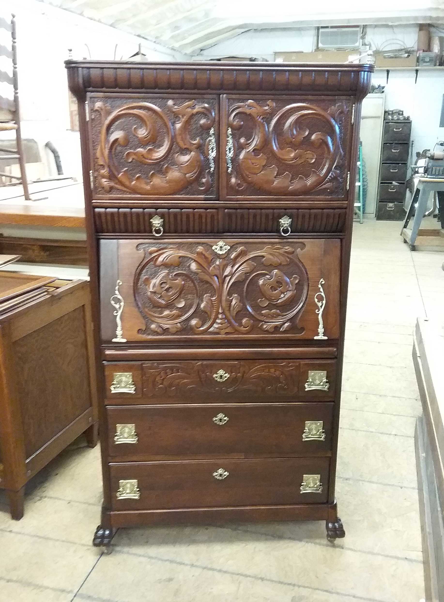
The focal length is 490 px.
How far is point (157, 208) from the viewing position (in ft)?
4.25

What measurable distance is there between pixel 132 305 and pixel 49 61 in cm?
476

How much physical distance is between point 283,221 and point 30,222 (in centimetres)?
109

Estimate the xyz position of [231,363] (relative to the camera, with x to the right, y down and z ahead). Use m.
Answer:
(0.03, 0.18, 1.43)

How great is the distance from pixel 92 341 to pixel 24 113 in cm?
376

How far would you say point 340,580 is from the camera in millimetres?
1462

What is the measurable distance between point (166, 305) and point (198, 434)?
0.42m

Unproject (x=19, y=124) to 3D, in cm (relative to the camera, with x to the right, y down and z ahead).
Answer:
(-116, -101, 283)

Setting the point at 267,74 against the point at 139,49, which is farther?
the point at 139,49

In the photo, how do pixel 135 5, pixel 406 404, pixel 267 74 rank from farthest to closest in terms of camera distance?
pixel 135 5
pixel 406 404
pixel 267 74

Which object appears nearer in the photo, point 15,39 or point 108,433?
point 108,433

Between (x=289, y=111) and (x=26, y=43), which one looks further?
(x=26, y=43)

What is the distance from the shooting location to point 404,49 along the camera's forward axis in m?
7.32

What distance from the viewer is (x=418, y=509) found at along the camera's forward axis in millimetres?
1745

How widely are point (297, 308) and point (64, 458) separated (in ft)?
4.06

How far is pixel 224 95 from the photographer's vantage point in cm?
123

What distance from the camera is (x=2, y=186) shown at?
3559 mm

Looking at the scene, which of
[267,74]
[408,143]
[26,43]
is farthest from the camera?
[408,143]

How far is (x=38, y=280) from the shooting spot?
183cm

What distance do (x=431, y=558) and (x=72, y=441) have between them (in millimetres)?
1374

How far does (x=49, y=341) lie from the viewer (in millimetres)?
1777

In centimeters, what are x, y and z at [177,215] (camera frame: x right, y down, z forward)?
(-12, -23, 131)

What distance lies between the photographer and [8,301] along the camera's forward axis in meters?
1.61
